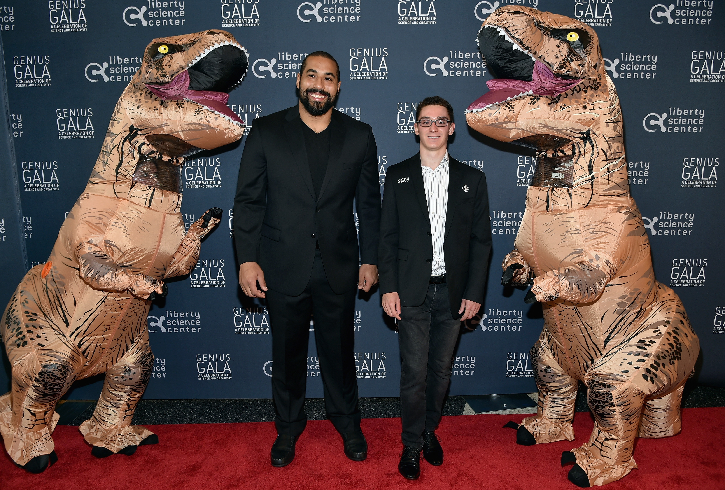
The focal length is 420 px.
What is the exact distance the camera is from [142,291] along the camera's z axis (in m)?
1.96

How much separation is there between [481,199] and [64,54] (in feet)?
9.05

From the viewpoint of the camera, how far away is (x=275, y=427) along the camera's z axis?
2617 mm

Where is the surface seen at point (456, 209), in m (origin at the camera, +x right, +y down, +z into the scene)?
(0.47, -0.18, 2.11)

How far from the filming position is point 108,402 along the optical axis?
2.33m

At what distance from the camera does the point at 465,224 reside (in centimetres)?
213

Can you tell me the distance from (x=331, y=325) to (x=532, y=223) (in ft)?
3.79

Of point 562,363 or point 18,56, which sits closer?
point 562,363

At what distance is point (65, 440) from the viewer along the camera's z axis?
2.47 metres

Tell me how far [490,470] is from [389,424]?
66cm

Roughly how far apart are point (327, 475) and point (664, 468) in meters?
1.74

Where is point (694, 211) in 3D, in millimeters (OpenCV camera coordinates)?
(2249, -224, 2869)

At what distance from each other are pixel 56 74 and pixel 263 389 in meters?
2.49

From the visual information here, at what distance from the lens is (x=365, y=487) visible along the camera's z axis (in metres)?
2.08

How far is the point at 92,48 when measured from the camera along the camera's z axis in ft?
8.87

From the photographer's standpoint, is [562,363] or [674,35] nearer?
[562,363]

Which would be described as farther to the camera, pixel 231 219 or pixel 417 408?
pixel 231 219

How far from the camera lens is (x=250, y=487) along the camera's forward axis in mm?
2082

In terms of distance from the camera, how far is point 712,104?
109 inches

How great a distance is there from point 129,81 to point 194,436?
2261mm

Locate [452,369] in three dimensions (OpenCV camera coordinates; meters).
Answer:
(0.64, 0.88, 3.00)
